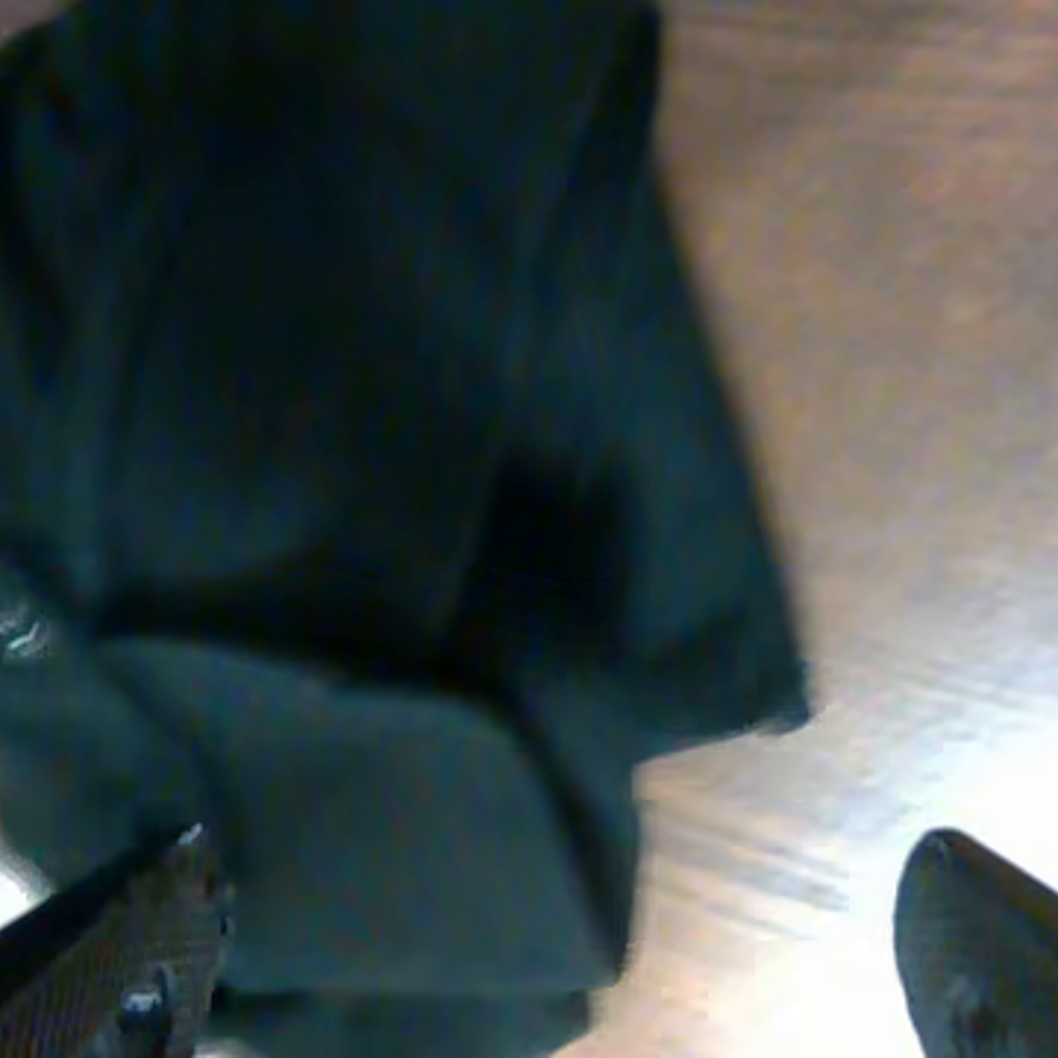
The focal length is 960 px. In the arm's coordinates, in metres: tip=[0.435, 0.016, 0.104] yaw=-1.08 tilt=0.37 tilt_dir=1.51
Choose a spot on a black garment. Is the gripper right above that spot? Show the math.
Black garment: pixel (245, 401)
Going straight down, the gripper lands at: (726, 578)
Error right in the image ≈ -0.093 m
Error up in the image ≈ 0.035 m
Image right, in the arm's axes = (cos(yaw), sin(yaw)) = (cos(-1.08), sin(-1.08)) = (0.471, -0.882)
Image up, in the arm's axes = (-sin(yaw), cos(yaw)) = (0.882, 0.471)
Move = error right · image right + error up · image up = -0.093 · (0.471, -0.882) + 0.035 · (0.882, 0.471) = (-0.013, 0.099) m
Goal = tip + move = (0.435, 0.016) + (-0.013, 0.099) = (0.422, 0.115) m
Length of the move = √((-0.013)² + 0.099²) = 0.100 m
Lined up (within 0.02 m)? 0.100 ≥ 0.02, so no
